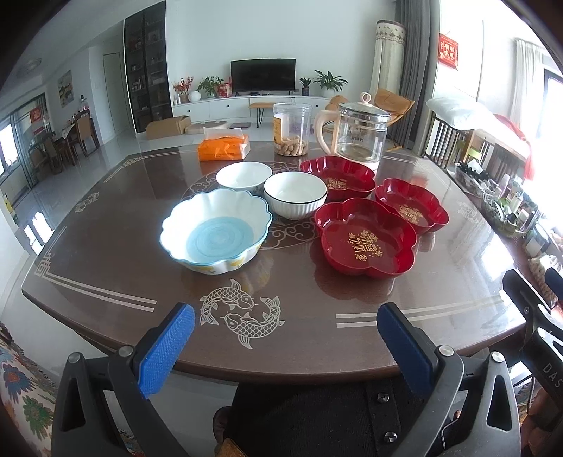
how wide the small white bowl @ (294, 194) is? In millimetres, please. 110
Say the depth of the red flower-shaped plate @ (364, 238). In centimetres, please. 36.3
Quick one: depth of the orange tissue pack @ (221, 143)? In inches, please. 22.4
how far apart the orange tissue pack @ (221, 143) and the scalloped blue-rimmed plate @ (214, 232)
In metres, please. 0.346
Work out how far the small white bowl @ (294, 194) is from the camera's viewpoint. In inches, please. 16.3
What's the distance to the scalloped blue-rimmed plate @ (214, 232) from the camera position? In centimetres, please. 36.1
